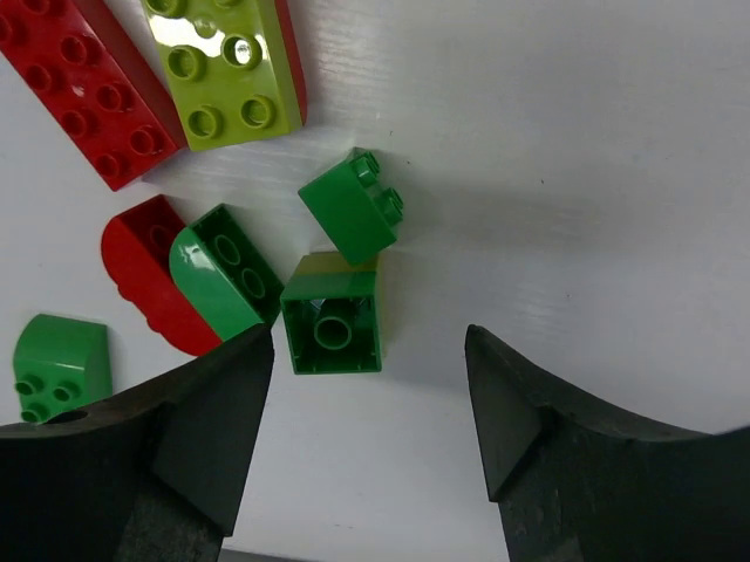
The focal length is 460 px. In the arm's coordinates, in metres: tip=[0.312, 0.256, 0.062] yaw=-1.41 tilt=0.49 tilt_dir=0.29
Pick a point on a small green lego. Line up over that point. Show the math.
Small green lego: at (360, 213)
Going straight down, the gripper lands at: (370, 322)
Error right in the picture ≈ -0.003 m
Error up in the picture ≈ 0.037 m
Picture right, in the arm's axes = (cos(yaw), sin(yaw)) = (cos(-1.41), sin(-1.41)) = (0.160, -0.987)
Picture up, in the arm's axes = (-sin(yaw), cos(yaw)) = (0.987, 0.160)
Move = error right × picture right + error up × picture up = -0.003 × (0.160, -0.987) + 0.037 × (0.987, 0.160) = (0.036, 0.009) m
New position = tip + move = (0.312, 0.256) + (0.036, 0.009) = (0.348, 0.265) m
Length of the move = √(0.036² + 0.009²) = 0.037 m
Lined up to begin with (within 0.02 m)? 0.037 ≥ 0.02, so no
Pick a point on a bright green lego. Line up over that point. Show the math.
Bright green lego: at (61, 357)
Going straight down, the gripper lands at: (370, 322)
Error right in the picture ≈ -0.137 m
Error up in the picture ≈ -0.032 m
Picture right, in the arm's axes = (cos(yaw), sin(yaw)) = (cos(-1.41), sin(-1.41)) = (0.160, -0.987)
Picture up, in the arm's axes = (-sin(yaw), cos(yaw)) = (0.987, 0.160)
Move = error right × picture right + error up × picture up = -0.137 × (0.160, -0.987) + (-0.032) × (0.987, 0.160) = (-0.054, 0.130) m
New position = tip + move = (0.312, 0.256) + (-0.054, 0.130) = (0.258, 0.386) m
Length of the move = √((-0.054)² + 0.130²) = 0.141 m
Lined up to begin with (within 0.02 m)? 0.141 ≥ 0.02, so no
